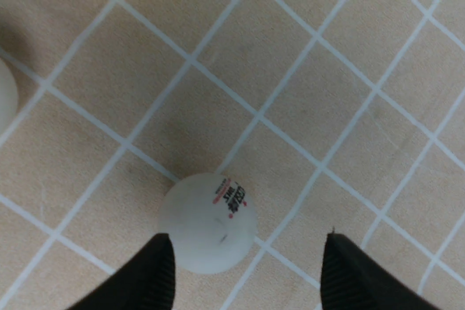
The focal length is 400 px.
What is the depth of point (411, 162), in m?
0.203
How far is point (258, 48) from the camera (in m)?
0.185
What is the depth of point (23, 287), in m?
0.164
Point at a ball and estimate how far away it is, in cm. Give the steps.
Pixel: (207, 209)
Endpoints: (187, 177), (232, 267)
Apparent size = √((232 - 187)² + (267 - 177)²) = 101 px
True size ≈ 3.8 cm
Depth = focal length × true size / apparent size = 400 × 3.8 / 101 = 15.0 cm
